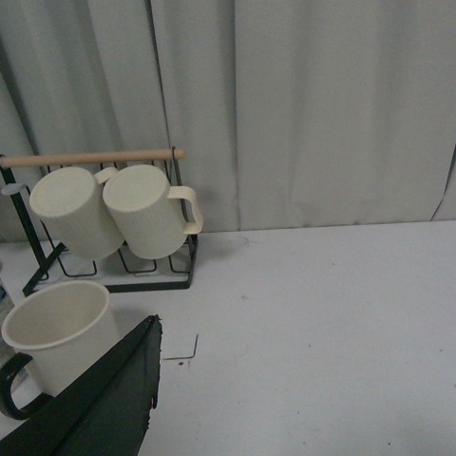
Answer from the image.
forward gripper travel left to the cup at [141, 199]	30.7cm
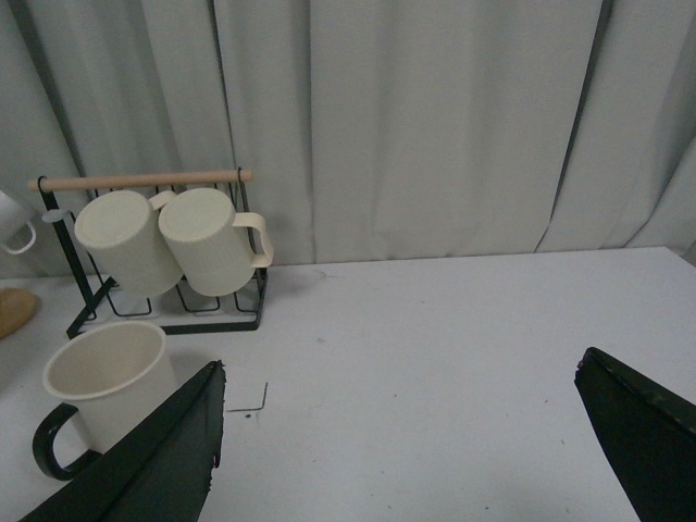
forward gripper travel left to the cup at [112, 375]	22.5cm
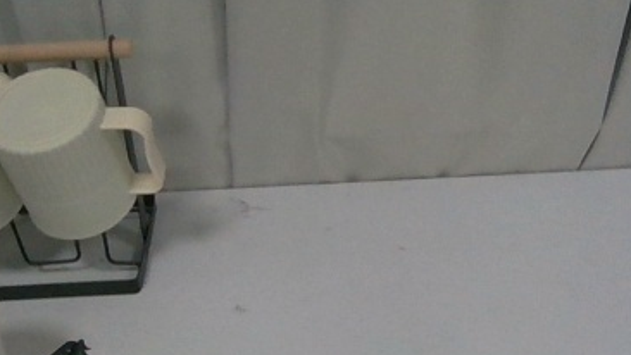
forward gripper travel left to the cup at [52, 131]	30.7cm
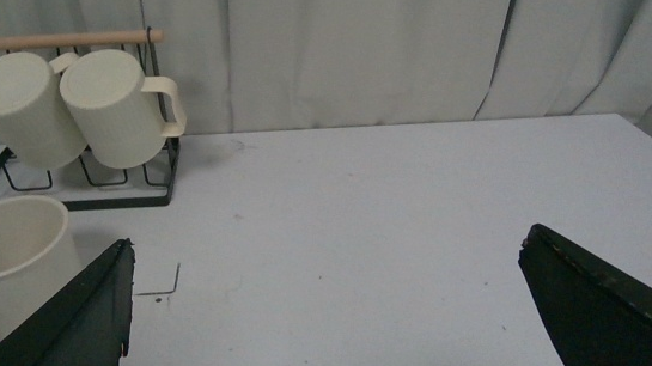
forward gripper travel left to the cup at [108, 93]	30.7cm
